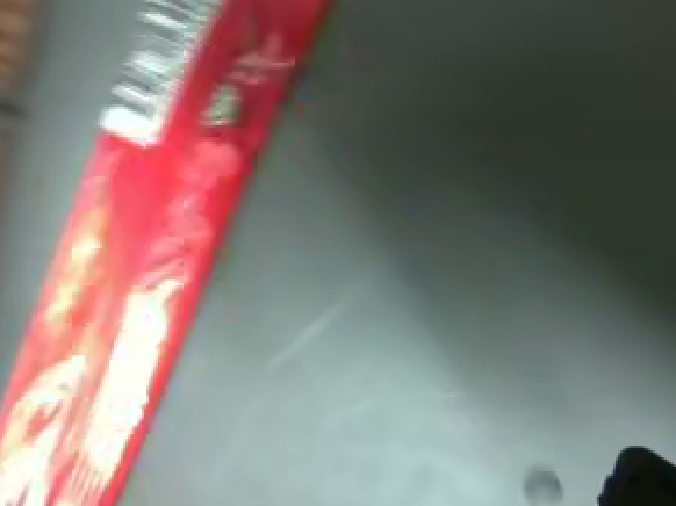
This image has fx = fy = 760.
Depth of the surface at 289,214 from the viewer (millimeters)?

138 millimeters

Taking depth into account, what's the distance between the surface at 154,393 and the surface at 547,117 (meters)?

0.089 meters

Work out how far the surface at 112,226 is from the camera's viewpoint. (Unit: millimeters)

146 millimeters

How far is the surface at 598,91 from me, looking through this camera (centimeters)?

12.1 centimeters

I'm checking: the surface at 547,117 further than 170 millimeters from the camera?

no

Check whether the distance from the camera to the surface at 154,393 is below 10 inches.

yes

